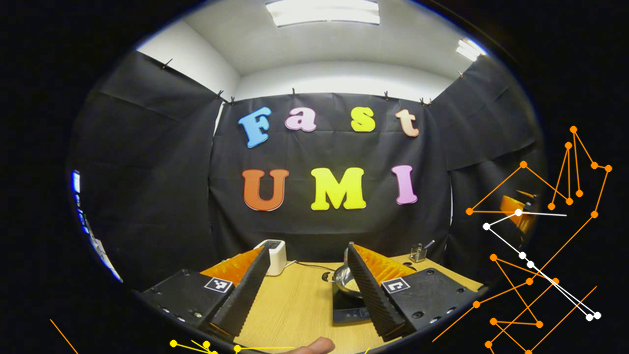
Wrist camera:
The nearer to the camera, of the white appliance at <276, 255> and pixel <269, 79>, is the white appliance at <276, 255>.
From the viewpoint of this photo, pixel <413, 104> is 103.7cm away.
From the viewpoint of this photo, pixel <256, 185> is 96.8cm away.
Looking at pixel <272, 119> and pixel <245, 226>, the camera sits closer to pixel <245, 226>.
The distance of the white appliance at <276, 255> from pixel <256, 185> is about 54.1cm.
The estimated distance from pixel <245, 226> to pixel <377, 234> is 84.1cm.
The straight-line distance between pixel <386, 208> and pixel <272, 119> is 106.4cm.
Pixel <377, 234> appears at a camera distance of 88.0cm.
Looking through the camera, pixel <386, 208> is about 91.4cm away.
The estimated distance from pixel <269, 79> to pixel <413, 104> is 171.0cm.
